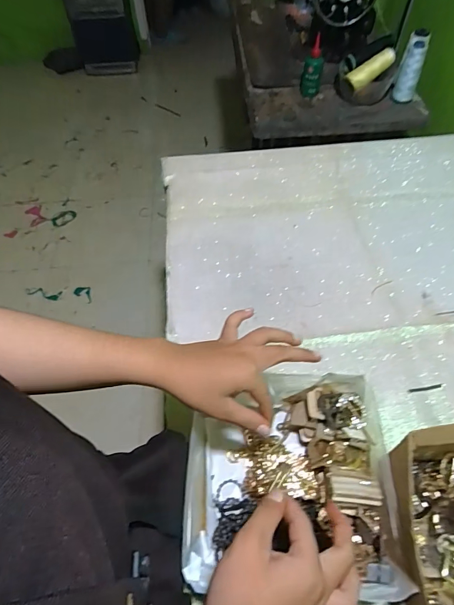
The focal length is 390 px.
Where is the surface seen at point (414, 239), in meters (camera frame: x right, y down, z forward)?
(0.301, -0.100, 0.623)

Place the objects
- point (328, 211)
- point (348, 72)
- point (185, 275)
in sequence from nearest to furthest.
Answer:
point (185, 275) < point (328, 211) < point (348, 72)

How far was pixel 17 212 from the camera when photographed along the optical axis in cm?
179.6

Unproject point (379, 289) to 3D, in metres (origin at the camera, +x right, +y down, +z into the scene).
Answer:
(0.225, -0.019, 0.574)

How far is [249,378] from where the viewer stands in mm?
352

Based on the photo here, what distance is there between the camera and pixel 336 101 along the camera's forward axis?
33.11 inches

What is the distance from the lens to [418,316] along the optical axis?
541mm

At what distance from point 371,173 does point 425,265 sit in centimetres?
22.0

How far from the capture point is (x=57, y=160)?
2035mm

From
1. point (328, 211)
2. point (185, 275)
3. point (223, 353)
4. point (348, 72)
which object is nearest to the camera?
point (223, 353)

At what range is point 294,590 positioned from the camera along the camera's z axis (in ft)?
0.817

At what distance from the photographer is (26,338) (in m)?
0.326

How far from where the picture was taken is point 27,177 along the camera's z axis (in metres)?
1.958

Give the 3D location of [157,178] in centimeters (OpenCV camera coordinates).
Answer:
(-33.2, -59.4, 186.7)

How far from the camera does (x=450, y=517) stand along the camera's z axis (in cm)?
38.3

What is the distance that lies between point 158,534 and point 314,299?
0.363 m

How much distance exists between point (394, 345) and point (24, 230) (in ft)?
5.438

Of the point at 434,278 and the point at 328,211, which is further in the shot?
the point at 328,211

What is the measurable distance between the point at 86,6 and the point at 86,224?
1321mm

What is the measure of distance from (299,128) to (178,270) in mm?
444

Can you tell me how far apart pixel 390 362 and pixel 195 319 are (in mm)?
265

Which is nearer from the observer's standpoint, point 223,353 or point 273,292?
point 223,353

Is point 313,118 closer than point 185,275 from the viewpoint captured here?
No
